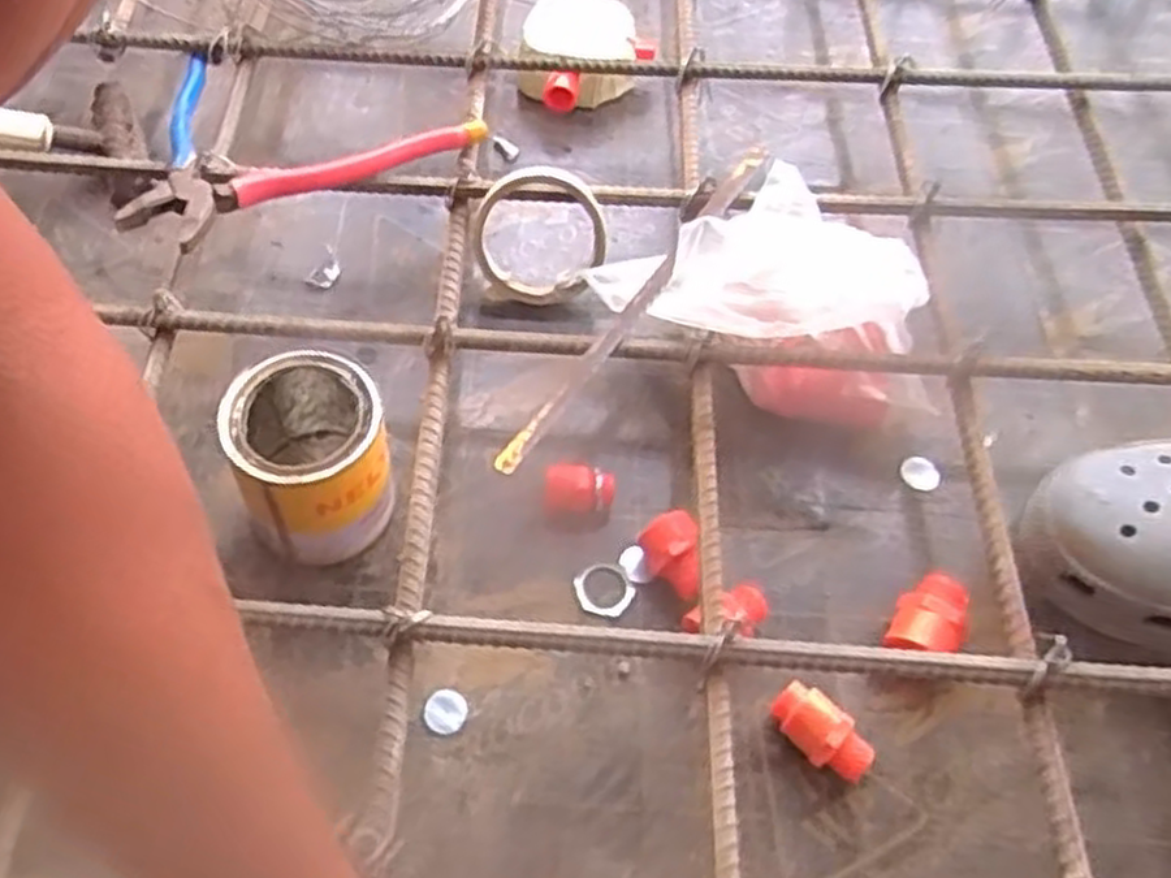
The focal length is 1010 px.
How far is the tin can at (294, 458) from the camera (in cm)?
56.0
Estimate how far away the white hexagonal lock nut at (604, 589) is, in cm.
56.1
